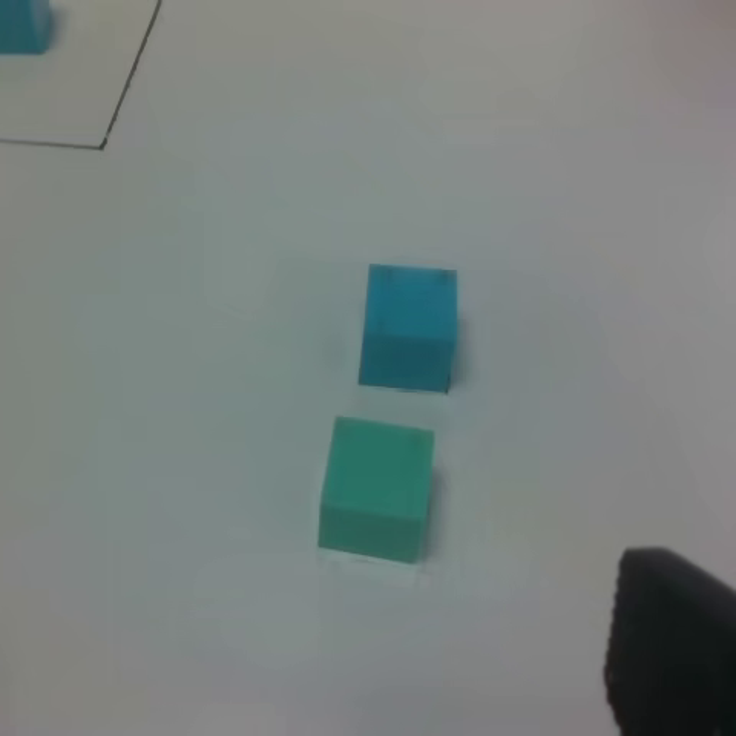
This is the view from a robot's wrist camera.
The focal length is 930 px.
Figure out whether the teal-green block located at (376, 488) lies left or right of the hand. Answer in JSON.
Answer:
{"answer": "right"}
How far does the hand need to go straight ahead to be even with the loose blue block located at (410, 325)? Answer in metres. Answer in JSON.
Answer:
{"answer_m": 0.278}
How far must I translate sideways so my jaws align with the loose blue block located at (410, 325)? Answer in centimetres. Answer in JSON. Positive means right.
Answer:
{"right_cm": 7.6}
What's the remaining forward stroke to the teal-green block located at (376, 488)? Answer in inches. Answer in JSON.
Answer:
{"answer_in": 8.4}
